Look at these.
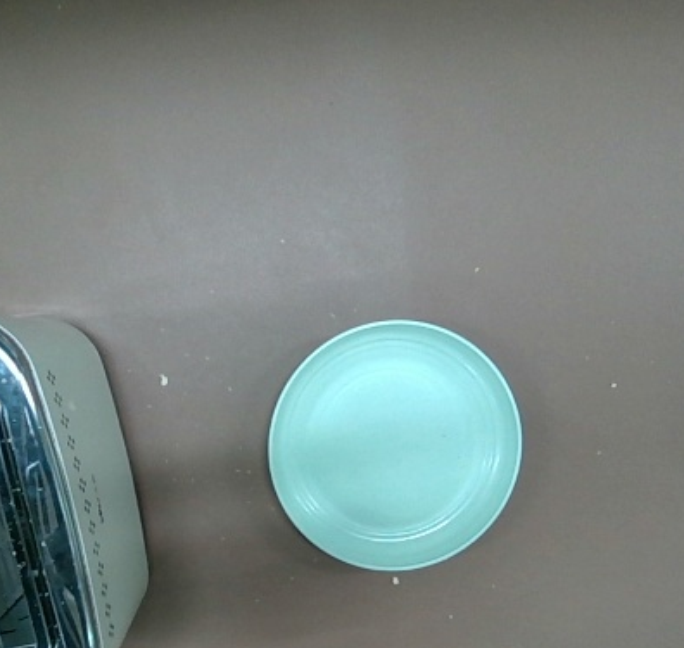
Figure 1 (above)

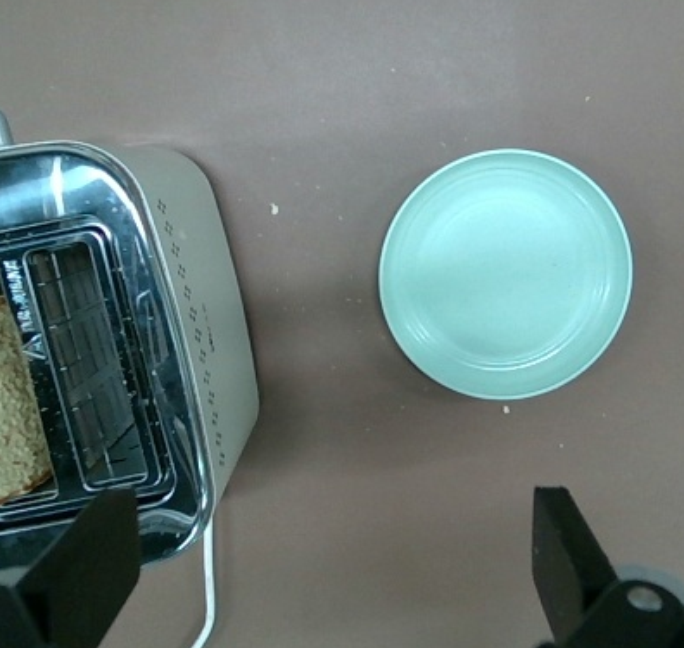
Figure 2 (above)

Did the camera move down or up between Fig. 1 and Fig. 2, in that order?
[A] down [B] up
A

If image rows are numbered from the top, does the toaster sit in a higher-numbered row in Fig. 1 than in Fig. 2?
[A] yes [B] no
A

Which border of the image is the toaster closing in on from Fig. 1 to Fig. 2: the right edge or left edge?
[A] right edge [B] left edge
A

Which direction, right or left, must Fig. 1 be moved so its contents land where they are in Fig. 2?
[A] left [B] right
B

